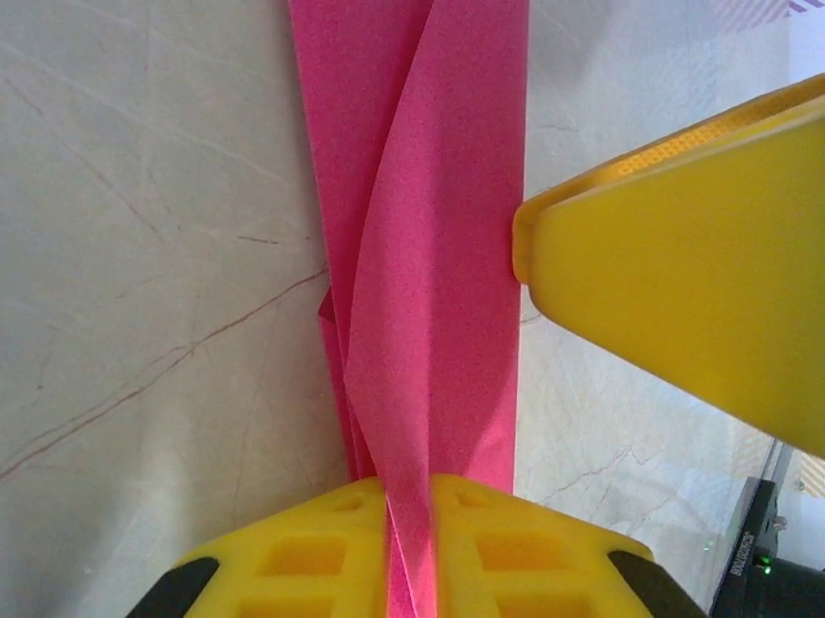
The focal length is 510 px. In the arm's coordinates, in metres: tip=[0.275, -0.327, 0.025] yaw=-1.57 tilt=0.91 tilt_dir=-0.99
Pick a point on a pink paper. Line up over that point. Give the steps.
Pink paper: pixel (414, 84)
Spot straight below the gripper: (401, 499)
Error right in the image ≈ 0.003 m
Error up in the image ≈ 0.078 m
Image right, in the arm's axes = (cos(yaw), sin(yaw)) = (cos(-1.57), sin(-1.57)) = (0.001, -1.000)
Image up, in the arm's axes = (-sin(yaw), cos(yaw)) = (1.000, 0.001)
Move = error right × image right + error up × image up = 0.003 × (0.001, -1.000) + 0.078 × (1.000, 0.001) = (0.078, -0.003) m
New position = tip + move = (0.275, -0.327) + (0.078, -0.003) = (0.353, -0.330) m
Length of the move = √(0.078² + (-0.003)²) = 0.078 m
Already lined up (within 0.02 m)? 0.078 ≥ 0.02, so no
